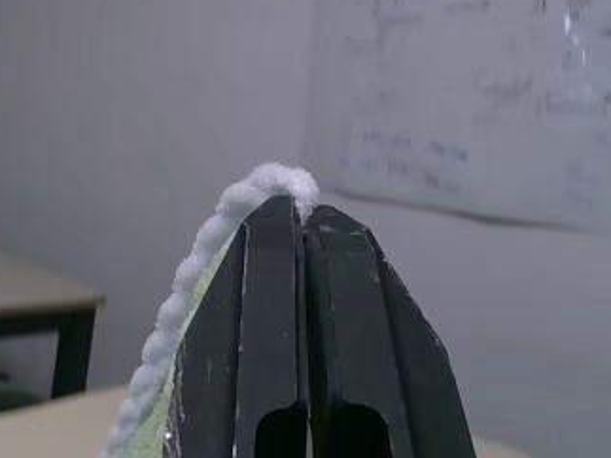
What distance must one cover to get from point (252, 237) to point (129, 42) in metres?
1.60

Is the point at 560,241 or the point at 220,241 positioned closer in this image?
the point at 220,241

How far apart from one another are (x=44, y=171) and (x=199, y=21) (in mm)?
610

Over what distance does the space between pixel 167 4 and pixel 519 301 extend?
92.6 centimetres

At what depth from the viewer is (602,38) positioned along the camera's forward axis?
1.04 meters

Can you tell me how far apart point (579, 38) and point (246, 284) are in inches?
41.90

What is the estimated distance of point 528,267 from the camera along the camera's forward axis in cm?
111.2

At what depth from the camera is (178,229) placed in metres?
1.52

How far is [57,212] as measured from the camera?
1.77m

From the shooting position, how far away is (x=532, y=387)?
1.12 m

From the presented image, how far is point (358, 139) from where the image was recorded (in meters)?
1.26

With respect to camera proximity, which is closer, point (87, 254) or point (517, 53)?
point (517, 53)

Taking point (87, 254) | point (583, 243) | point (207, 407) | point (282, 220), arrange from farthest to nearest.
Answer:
point (87, 254) → point (583, 243) → point (282, 220) → point (207, 407)

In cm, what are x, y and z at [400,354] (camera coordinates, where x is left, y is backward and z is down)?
(-1.1, -9.2, 1.5)

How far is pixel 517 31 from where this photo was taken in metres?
1.10

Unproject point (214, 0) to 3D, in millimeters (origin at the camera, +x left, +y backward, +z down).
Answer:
(180, -1451, -453)

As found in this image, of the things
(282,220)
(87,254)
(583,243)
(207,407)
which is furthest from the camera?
(87,254)

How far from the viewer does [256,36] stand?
139.2 cm

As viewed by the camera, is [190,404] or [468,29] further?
[468,29]

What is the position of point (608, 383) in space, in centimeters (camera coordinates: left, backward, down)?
(-39.9, -106.2, 20.4)

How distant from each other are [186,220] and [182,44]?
365 millimetres

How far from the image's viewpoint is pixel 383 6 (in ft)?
4.03

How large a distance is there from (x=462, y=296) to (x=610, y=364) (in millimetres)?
216
